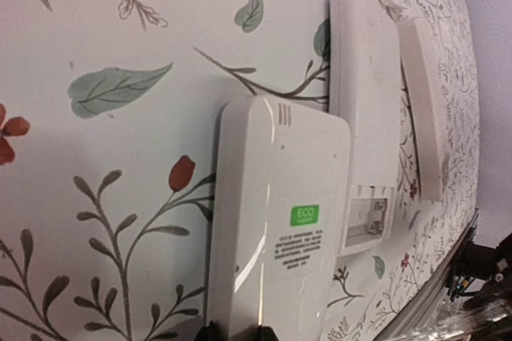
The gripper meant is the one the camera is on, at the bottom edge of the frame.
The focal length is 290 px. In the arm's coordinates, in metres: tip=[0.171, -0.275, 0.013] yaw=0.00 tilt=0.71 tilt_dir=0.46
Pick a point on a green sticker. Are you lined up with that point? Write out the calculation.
Green sticker: pixel (307, 214)
Where the gripper would land if lowered straight down: (216, 323)
Error right in the picture ~ 0.026 m
Error up in the picture ~ 0.042 m
Picture right, in the arm's axes = (cos(yaw), sin(yaw)) = (cos(0.00), sin(0.00)) = (1.000, 0.000)
Picture up, in the arm's axes = (-sin(yaw), cos(yaw)) = (0.000, 1.000)
Move = error right * picture right + error up * picture up = 0.026 * (1.000, 0.000) + 0.042 * (0.000, 1.000) = (0.026, 0.042) m
Target = tip + move = (0.171, -0.275) + (0.026, 0.042) = (0.197, -0.233) m
Distance to move = sqrt(0.026**2 + 0.042**2) = 0.049 m
Lined up (within 0.02 m)? 0.049 >= 0.02, so no
